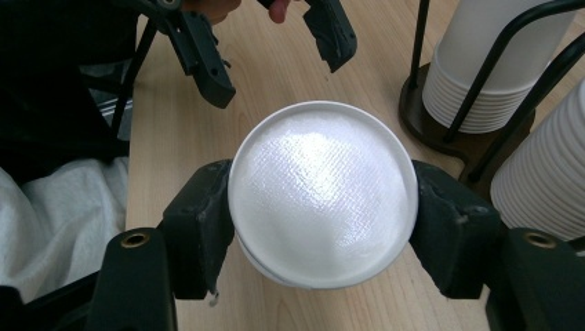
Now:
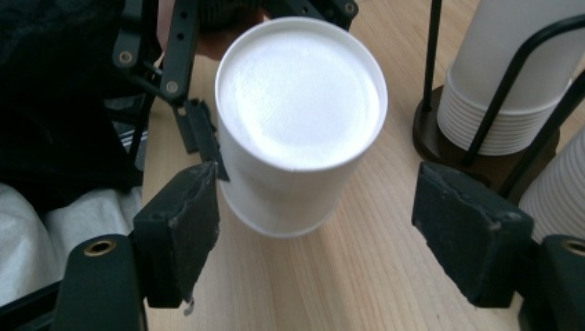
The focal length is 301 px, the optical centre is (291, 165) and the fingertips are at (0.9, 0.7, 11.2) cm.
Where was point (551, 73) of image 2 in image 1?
[531, 55]
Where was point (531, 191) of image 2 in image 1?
[504, 168]
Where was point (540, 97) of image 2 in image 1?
[519, 77]
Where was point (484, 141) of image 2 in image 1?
[465, 119]
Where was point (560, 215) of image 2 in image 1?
[528, 192]
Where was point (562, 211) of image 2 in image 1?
[530, 188]
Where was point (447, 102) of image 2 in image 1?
[433, 80]
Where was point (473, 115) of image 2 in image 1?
[457, 93]
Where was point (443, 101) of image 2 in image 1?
[429, 79]
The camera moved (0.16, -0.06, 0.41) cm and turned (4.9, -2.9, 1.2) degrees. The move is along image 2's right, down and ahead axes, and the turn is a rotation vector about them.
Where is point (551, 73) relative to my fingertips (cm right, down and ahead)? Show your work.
Match in image 1: (531, 55)
Lens distortion: small
With the camera's turn undone = (531, 55) rotated by (-4.9, 2.9, -1.2) degrees = (547, 74)
Parallax in x = 547 - 551 = -4 px, too small to triangulate
Estimated depth ~ 17.6 cm
Right of the camera = (x - centre x) * depth / focal length = (551 - 291) * 17.6 / 301 = 15.2 cm
Down from the camera = (y - centre y) * depth / focal length = (73 - 165) * 17.6 / 301 = -5.4 cm
Offset = (right, down, depth) - fingertips = (15.2, -5.4, 17.6) - (0.9, 0.7, 11.2) = (14.3, -6.1, 6.4) cm
Between the fingers? no
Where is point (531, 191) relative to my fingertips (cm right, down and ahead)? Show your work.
Match in image 1: (504, 168)
Lens distortion: small
With the camera's turn undone = (504, 168) rotated by (-4.9, 2.9, -1.2) degrees = (529, 190)
Parallax in x = 529 - 531 = -2 px, too small to triangulate
Estimated depth ~ 19.2 cm
Right of the camera ~ 15.5 cm
Down from the camera ~ 1.7 cm
Offset = (right, down, depth) - fingertips = (15.5, 1.7, 19.2) - (0.9, 0.7, 11.2) = (14.6, 1.0, 8.0) cm
Between the fingers? no
